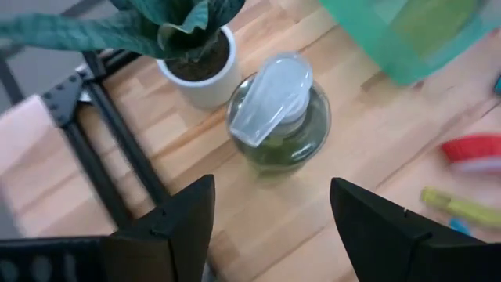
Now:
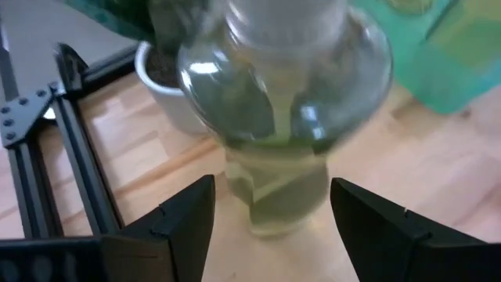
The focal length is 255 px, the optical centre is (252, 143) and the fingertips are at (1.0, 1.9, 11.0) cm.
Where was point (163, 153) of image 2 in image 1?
[183, 126]
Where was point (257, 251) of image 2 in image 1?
[259, 194]
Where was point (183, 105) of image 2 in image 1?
[198, 92]
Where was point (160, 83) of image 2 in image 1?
[180, 77]
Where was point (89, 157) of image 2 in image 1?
[125, 131]
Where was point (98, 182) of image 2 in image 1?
[137, 151]
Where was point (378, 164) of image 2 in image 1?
[348, 128]
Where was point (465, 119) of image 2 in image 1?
[418, 89]
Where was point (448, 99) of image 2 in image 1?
[406, 74]
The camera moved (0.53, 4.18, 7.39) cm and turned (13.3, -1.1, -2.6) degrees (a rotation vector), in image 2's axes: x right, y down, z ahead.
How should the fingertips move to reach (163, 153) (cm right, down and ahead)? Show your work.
Same point in image 1: (183, 126)
Lens distortion: small
Without the rotation = (183, 126) rotated by (-13.3, 1.1, 2.6) degrees = (187, 182)
Disparity in y = 182 - 153 = 29 px
Pixels from centre = 182 - 143 = 39 px
Depth = (focal length * move down - pixels from centre * move ahead) / disparity = (255 * 4.18 - 39 * 7.39) / 29 = (1065.9 - 288.21) / 29 = 777.69 / 29 = 26.8 cm
Right of the camera = (x - centre x) * depth / focal length = (163 - 252) * 26.8 / 255 = -9.4 cm
Down from the camera = (y - centre y) * depth / focal length = (153 - 143) * 26.8 / 255 = 1.1 cm
From the fingertips = (right, down, depth) - fingertips = (-9.4, 1.1, 26.8) - (1.0, 1.9, 11.0) = (-10.4, -0.8, 15.8) cm
Between the fingers? no
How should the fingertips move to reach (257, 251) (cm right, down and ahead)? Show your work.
Same point in image 1: (259, 194)
Lens distortion: small
Without the rotation = (259, 194) rotated by (-13.3, 1.1, 2.6) degrees = (261, 260)
Disparity in y = 260 - 251 = 9 px, too small to triangulate
Estimated depth: about 22.4 cm
Right of the camera = (x - centre x) * depth / focal length = (257 - 252) * 22.4 / 255 = 0.4 cm
Down from the camera = (y - centre y) * depth / focal length = (251 - 143) * 22.4 / 255 = 9.5 cm
From the fingertips = (right, down, depth) - fingertips = (0.4, 9.5, 22.4) - (1.0, 1.9, 11.0) = (-0.6, 7.6, 11.4) cm
Between the fingers? no
